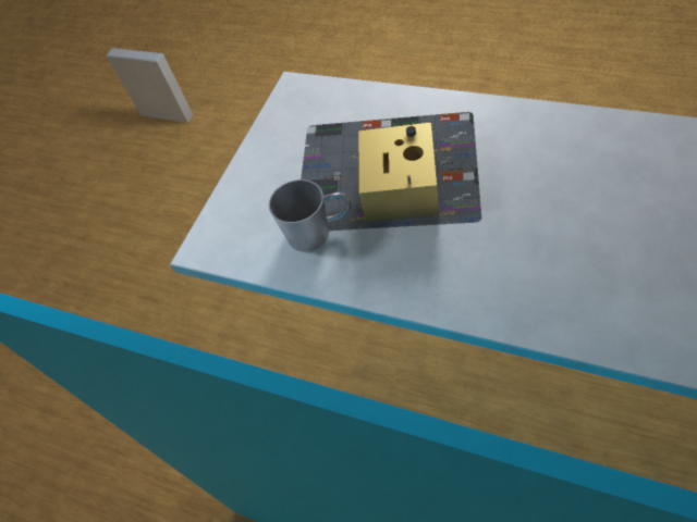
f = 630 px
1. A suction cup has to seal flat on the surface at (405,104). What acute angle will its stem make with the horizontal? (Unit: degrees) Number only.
90
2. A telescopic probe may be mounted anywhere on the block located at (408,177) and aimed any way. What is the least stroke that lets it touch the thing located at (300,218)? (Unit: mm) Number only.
18
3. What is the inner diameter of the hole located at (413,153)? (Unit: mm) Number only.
36
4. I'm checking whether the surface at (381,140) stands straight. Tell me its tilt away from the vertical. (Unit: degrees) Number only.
90
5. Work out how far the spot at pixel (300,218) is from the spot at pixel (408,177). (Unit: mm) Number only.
219
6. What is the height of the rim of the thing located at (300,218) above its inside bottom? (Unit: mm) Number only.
88
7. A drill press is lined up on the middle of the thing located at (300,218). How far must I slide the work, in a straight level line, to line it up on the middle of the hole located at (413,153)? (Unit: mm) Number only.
216
